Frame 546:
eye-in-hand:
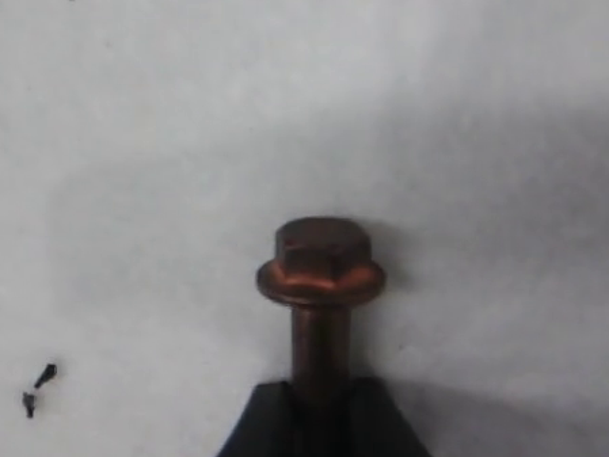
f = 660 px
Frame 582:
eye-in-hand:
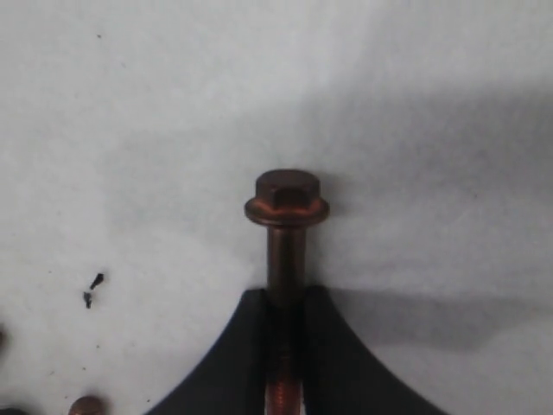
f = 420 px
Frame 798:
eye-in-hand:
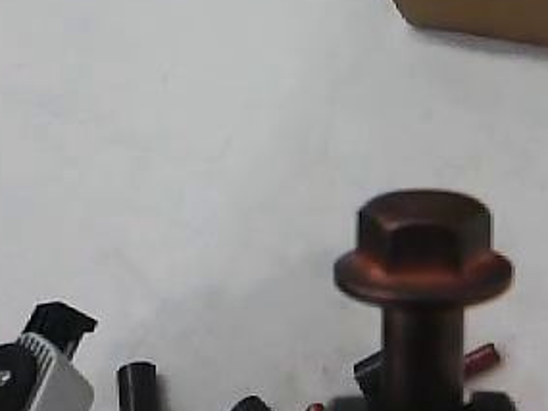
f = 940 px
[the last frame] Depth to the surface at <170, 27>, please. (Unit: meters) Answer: Its depth is about 0.582 metres.
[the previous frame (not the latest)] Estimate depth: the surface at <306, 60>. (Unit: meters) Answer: About 0.100 metres from the camera.
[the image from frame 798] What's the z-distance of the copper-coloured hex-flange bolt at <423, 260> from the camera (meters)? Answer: 0.093 metres from the camera.
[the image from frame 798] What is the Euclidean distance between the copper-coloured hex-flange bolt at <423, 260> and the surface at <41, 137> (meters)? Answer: About 0.516 metres.
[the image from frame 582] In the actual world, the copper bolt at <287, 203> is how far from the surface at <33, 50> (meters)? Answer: Around 0.076 metres, point to point.
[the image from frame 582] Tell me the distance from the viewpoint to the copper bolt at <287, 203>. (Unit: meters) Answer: It's about 0.094 metres away.
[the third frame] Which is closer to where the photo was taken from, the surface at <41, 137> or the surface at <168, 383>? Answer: The nearer one is the surface at <168, 383>.
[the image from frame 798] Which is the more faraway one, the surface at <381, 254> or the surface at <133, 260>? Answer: The surface at <133, 260> is further.
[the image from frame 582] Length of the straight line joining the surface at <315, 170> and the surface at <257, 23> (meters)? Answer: Just about 0.038 metres.
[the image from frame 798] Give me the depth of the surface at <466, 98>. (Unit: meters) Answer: Roughly 0.460 metres from the viewpoint.
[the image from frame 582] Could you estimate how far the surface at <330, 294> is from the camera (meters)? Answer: I'd estimate 0.114 metres.
